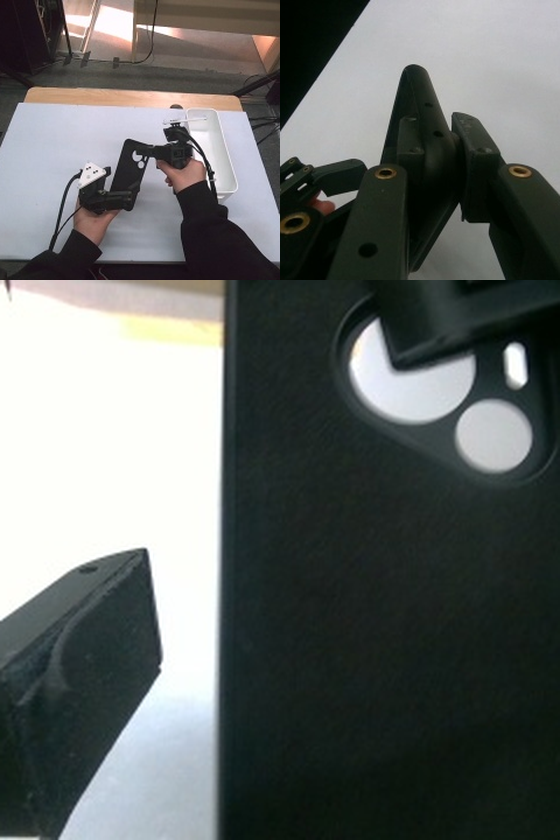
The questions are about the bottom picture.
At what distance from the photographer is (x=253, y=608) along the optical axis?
10.4cm

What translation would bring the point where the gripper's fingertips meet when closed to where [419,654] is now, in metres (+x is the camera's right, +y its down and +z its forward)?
(0.003, 0.017, -0.008)

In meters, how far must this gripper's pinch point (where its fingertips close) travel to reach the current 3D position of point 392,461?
0.024

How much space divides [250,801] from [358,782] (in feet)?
0.070

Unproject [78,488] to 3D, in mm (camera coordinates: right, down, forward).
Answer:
(-93, -33, 252)

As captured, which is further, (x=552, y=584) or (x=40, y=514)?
(x=40, y=514)

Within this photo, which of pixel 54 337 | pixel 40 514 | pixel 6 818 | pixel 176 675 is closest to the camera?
pixel 6 818

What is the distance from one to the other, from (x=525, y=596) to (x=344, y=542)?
0.041 metres

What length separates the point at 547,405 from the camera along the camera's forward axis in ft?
0.364

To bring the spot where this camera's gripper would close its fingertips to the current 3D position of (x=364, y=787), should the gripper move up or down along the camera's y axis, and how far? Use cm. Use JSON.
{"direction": "down", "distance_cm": 4.3}

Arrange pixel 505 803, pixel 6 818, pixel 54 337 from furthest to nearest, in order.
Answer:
pixel 54 337, pixel 505 803, pixel 6 818

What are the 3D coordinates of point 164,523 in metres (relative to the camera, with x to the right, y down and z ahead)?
(-0.053, -0.017, 0.248)

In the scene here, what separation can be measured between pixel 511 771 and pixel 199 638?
0.134 meters

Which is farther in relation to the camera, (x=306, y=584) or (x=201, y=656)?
(x=201, y=656)

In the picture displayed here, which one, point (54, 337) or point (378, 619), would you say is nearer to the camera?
point (378, 619)

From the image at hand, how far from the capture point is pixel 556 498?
0.345 ft

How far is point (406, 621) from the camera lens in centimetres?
10.3

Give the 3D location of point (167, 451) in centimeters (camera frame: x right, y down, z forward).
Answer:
(-6.1, -6.0, 29.1)

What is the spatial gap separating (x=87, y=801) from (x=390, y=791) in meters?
0.098

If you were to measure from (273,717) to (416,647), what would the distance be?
3.2 cm

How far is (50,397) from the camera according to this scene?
0.301 metres

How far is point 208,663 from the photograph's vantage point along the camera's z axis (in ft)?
0.645

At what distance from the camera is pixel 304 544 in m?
0.106

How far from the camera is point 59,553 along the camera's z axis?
221mm

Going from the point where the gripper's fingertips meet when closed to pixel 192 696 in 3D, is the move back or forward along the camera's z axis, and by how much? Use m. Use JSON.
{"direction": "forward", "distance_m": 0.077}

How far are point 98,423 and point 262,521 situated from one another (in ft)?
0.723

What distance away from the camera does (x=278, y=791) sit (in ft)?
0.327
